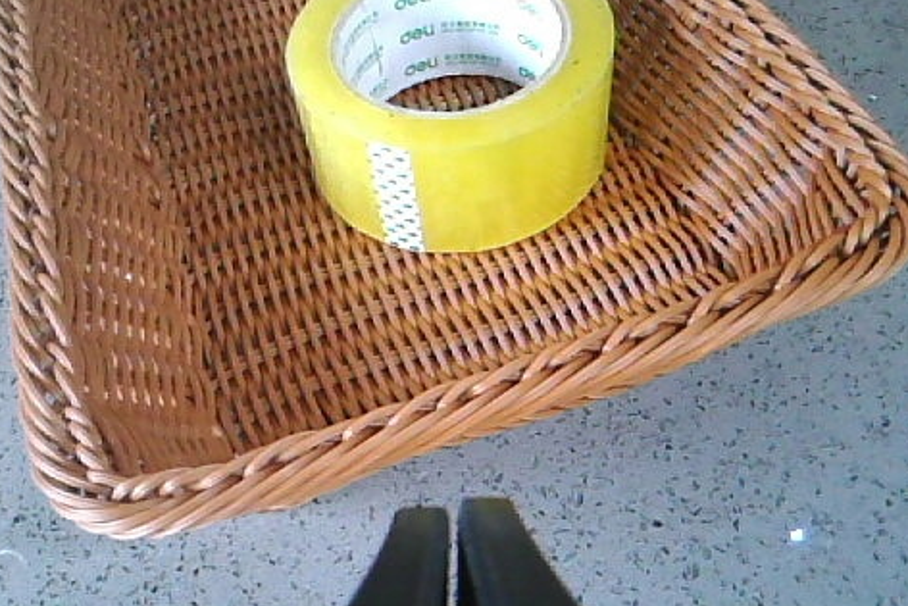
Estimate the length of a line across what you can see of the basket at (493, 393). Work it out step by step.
Real size ≈ 25.1 cm
Opposite edges: (6, 226), (904, 157)
Apparent size = √((904 - 6)² + (226 - 157)²) = 901 px
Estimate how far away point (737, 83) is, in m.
0.307
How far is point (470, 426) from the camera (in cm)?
22.2
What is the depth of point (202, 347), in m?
0.306
